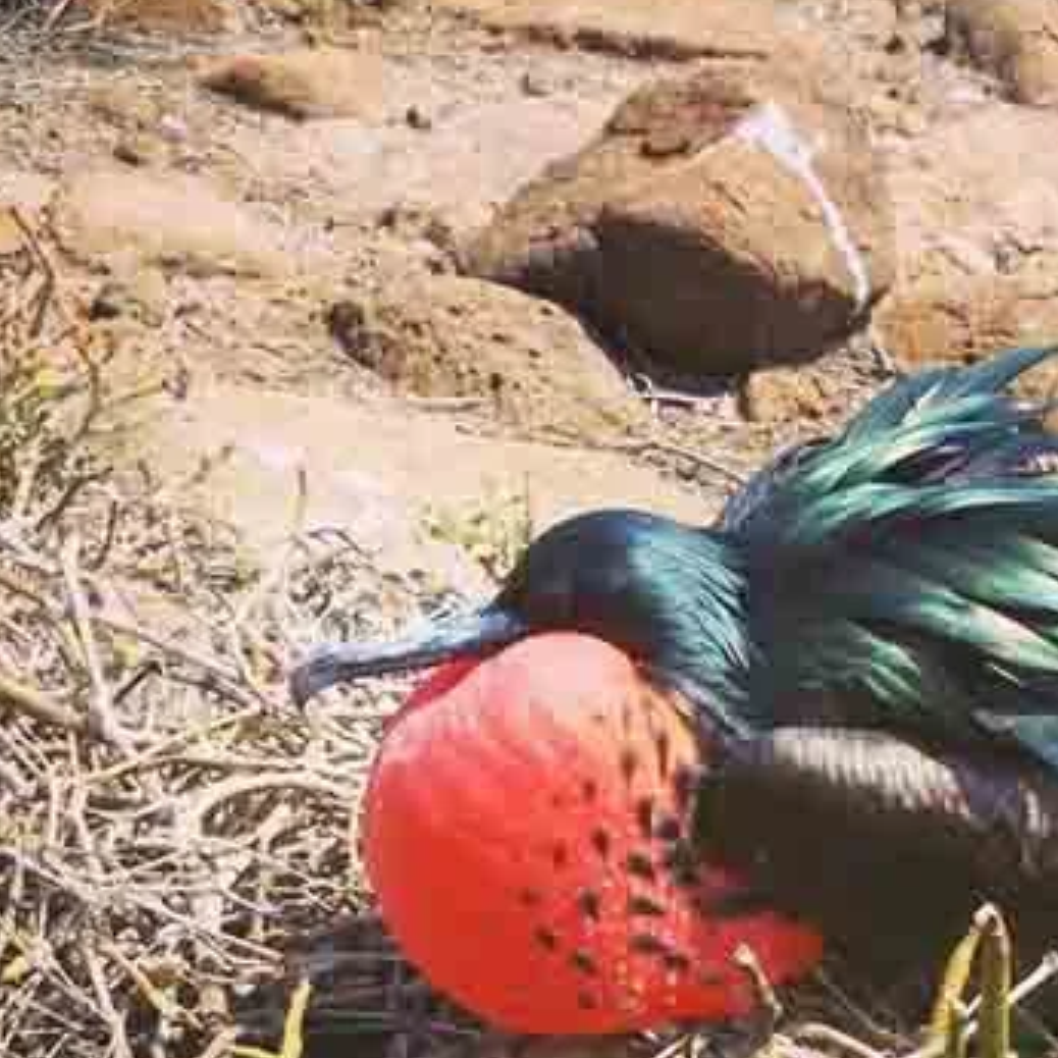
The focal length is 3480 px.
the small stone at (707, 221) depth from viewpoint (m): 2.7
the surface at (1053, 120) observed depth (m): 3.4
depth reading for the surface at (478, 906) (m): 1.6
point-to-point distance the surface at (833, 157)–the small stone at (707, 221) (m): 0.2
